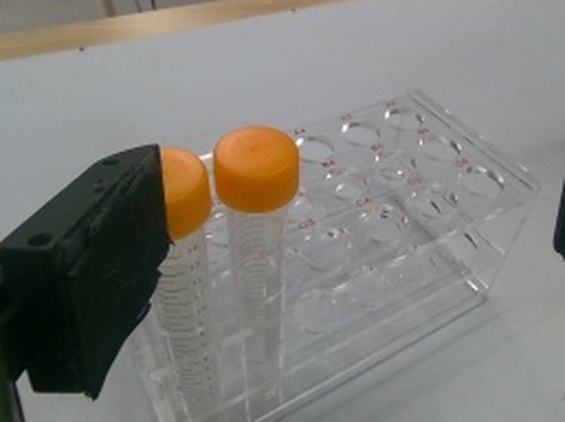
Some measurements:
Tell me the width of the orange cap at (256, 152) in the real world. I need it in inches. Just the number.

0.8

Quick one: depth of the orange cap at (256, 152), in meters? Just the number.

0.114

